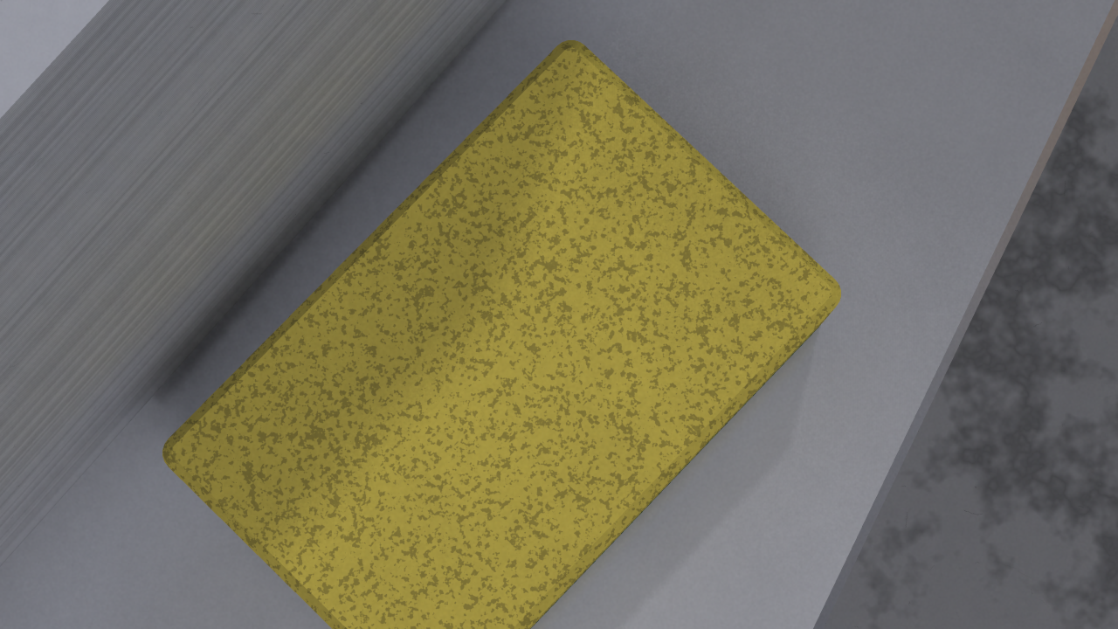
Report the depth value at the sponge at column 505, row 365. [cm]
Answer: 39.4
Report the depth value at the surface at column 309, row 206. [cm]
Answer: 42.2
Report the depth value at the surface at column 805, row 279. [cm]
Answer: 39.6
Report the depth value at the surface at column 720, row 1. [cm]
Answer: 43.7
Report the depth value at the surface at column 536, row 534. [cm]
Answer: 39.0
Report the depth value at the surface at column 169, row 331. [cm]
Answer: 40.0
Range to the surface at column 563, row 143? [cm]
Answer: 40.0
